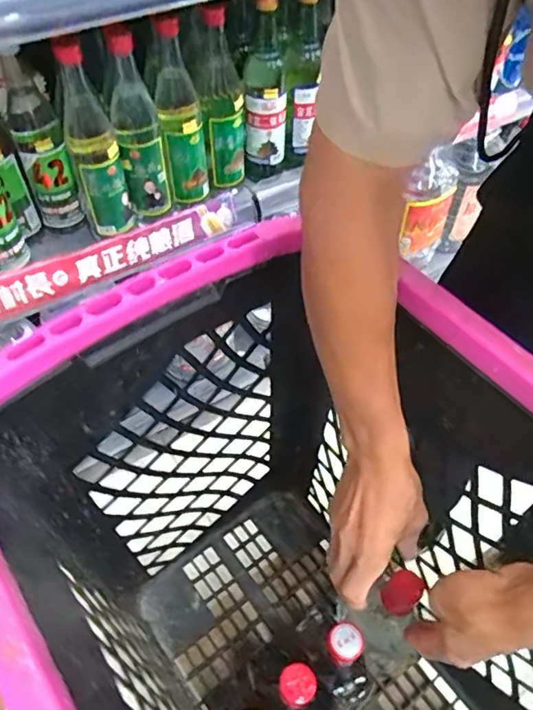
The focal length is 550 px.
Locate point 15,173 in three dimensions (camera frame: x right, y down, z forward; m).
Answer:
(-0.327, -0.237, 0.715)

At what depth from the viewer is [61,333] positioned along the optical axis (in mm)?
400

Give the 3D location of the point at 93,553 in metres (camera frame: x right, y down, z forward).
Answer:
(-0.179, 0.206, 0.567)

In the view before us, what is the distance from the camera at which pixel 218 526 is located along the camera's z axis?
0.749 m

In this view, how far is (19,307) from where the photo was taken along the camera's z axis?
75.5cm

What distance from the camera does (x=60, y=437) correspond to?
0.449m

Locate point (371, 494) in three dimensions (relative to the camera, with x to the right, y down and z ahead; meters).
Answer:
(0.086, 0.113, 0.446)

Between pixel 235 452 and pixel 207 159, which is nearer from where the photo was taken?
pixel 235 452

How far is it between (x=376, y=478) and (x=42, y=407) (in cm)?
26.8

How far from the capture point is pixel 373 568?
1.451ft

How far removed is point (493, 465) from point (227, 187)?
578 mm

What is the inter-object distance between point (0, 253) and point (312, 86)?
0.489 meters

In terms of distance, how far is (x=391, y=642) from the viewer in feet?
1.985

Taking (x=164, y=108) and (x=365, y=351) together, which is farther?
(x=164, y=108)

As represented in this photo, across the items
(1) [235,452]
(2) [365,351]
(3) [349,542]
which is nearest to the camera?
(2) [365,351]

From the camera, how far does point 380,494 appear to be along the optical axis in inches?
17.45

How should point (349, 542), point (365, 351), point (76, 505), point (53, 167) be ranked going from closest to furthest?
1. point (365, 351)
2. point (349, 542)
3. point (76, 505)
4. point (53, 167)

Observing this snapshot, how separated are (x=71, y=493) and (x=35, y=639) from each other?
0.734 feet

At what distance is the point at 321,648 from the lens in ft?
1.726

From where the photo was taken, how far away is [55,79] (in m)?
0.693

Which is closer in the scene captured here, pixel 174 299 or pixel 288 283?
pixel 174 299

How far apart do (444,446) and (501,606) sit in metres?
0.146

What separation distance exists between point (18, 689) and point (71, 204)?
66.3 cm
